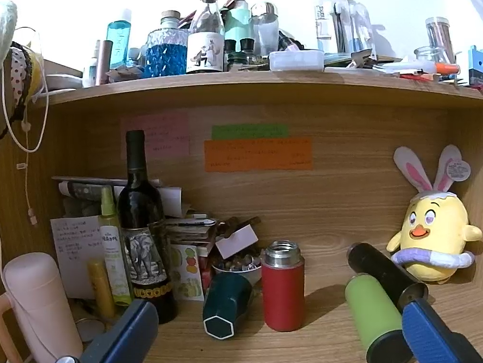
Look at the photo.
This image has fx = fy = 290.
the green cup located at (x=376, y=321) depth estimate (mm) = 338
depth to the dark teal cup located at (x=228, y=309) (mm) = 389
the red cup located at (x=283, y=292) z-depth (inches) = 15.6
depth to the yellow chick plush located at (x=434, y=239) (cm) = 48.8
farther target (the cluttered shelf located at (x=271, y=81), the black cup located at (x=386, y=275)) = black cup
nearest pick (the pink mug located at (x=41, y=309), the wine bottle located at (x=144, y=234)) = pink mug
